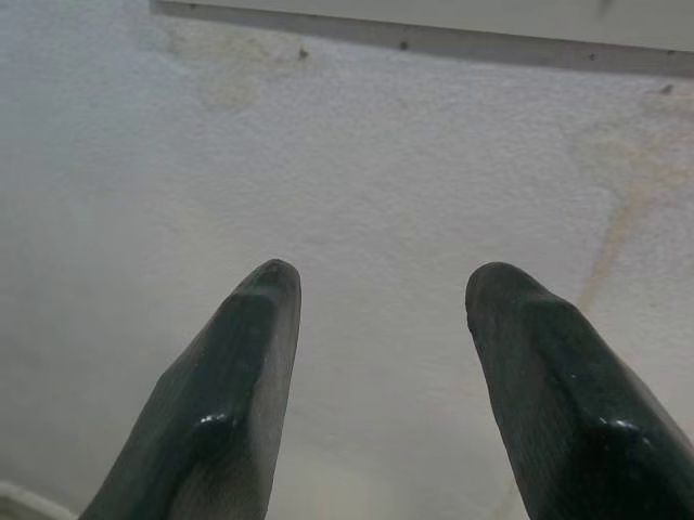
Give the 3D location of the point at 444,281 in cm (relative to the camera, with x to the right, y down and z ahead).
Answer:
(5.9, 1.5, 26.0)

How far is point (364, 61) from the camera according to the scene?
8.49 inches

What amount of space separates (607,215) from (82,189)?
1.161 feet

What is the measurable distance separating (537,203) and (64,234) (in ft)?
1.211

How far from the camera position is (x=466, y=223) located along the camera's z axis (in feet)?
0.781

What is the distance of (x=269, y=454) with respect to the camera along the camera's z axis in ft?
0.225

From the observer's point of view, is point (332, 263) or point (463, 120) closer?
point (463, 120)

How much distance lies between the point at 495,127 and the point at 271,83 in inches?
4.75

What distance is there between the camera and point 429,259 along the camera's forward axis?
257 millimetres

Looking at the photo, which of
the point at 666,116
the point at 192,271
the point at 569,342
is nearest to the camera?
the point at 569,342

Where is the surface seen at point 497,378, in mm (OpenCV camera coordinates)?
(30, 24, 86)

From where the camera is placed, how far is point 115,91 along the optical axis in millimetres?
279

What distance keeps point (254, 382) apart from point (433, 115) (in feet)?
0.615

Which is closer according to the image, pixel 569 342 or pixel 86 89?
pixel 569 342

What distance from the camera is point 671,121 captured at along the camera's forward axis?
185mm

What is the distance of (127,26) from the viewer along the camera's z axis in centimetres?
25.4

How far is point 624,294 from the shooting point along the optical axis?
22.7 centimetres

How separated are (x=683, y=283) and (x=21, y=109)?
0.432 meters

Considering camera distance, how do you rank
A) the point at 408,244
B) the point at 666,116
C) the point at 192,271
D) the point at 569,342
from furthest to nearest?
1. the point at 192,271
2. the point at 408,244
3. the point at 666,116
4. the point at 569,342

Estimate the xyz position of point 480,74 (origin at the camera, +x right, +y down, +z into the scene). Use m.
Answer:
(0.062, -0.084, 0.200)

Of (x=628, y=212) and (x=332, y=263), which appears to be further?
(x=332, y=263)

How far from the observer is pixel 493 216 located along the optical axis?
23.1 cm

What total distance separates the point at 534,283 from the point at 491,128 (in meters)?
0.145
